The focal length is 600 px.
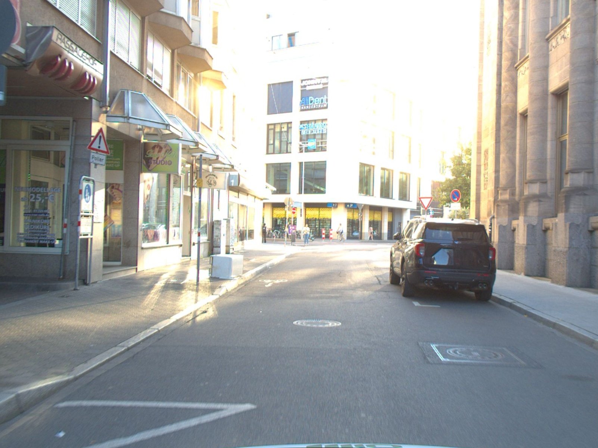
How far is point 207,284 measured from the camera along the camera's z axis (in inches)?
564

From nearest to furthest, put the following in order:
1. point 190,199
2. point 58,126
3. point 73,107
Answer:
point 73,107 < point 58,126 < point 190,199

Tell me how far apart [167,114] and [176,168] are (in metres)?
1.92

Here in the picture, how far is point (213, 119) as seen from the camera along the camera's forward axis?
25570 millimetres

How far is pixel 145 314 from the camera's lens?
10.2m

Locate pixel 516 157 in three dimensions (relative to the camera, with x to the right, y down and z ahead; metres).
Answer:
(7.92, -2.31, 21.68)

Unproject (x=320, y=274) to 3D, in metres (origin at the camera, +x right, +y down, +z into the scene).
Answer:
(0.66, 1.51, 18.76)

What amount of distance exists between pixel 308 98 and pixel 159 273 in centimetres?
5226

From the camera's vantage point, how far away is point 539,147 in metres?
18.5

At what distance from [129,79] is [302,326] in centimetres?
893

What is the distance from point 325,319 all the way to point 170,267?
9208 millimetres

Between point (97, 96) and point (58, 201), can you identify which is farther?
point (58, 201)

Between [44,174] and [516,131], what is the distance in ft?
51.9

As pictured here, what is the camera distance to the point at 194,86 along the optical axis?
22.5 meters

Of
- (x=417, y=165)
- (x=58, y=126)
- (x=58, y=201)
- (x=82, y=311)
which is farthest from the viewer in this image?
(x=417, y=165)

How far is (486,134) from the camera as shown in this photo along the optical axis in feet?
81.1

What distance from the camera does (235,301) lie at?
12287mm

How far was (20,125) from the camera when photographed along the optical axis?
13846mm

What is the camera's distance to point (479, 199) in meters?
25.3

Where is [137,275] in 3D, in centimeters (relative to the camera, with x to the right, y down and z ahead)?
(-407, 123, 1539)

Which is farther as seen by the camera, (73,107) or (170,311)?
(73,107)

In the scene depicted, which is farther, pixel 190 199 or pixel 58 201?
pixel 190 199

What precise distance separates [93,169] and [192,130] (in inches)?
220
